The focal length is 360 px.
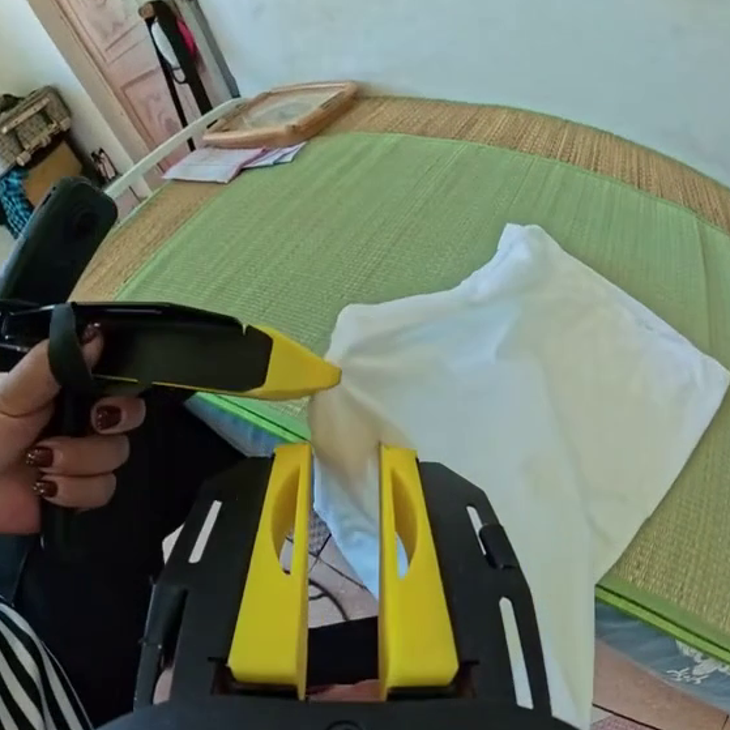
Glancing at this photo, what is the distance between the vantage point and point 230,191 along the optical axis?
79.8 centimetres

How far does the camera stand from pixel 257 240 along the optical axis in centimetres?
63.8

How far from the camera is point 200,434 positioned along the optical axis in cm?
44.2

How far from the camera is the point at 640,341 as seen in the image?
14.99 inches

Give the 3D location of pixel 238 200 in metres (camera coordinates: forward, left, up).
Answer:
(0.757, 0.267, 0.372)

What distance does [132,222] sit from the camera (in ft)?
2.797

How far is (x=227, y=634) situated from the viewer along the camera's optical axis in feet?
0.172

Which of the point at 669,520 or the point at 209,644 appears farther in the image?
the point at 669,520

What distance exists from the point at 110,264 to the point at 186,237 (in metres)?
0.227

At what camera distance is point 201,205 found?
0.791 m

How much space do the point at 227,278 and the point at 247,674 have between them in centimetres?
61.6

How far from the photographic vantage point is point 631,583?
0.244 metres

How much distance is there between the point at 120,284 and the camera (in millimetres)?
683

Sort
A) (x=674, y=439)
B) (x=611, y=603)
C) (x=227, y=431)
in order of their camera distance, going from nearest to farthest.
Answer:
(x=611, y=603) → (x=674, y=439) → (x=227, y=431)

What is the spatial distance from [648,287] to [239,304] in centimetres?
60.3

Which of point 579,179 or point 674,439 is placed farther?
point 579,179

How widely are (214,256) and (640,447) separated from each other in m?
0.704

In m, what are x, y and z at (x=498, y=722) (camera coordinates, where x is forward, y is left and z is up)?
(0.035, -0.022, -0.052)

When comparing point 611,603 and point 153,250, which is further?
point 153,250

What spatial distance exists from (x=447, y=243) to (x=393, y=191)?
18.4 cm

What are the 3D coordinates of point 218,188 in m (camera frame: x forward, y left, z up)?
(0.823, 0.342, 0.445)

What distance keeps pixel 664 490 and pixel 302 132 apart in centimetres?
100.8

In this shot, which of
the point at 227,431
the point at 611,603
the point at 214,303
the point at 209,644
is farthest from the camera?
the point at 214,303
